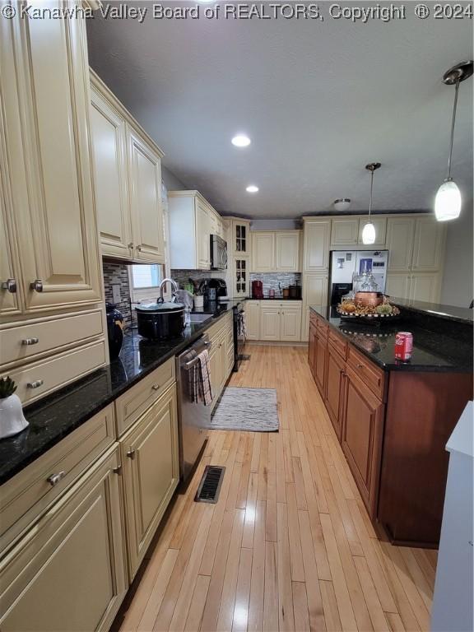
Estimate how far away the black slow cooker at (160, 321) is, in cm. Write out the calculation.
Edges: (136, 320), (185, 320)
Real size ~ 30.4 cm
Size in the image = 185 - 136 = 49 px
Focal length ~ 260 px
Distance from the camera = focal length * real size / size in the image = 260 * 30.4 / 49 = 161.3 cm
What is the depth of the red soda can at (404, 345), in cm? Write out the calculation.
Edges: (404, 331), (402, 362)
Real size ~ 15.2 cm
Size in the image = sqrt((404 - 402)**2 + (362 - 331)**2) = 31 px
Distance from the camera = focal length * real size / size in the image = 260 * 15.2 / 31 = 127.5 cm
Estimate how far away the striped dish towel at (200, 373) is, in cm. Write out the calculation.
Edges: (201, 350), (206, 405)
Real size ~ 38.2 cm
Size in the image = sqrt((206 - 201)**2 + (405 - 350)**2) = 55 px
Distance from the camera = focal length * real size / size in the image = 260 * 38.2 / 55 = 180.6 cm
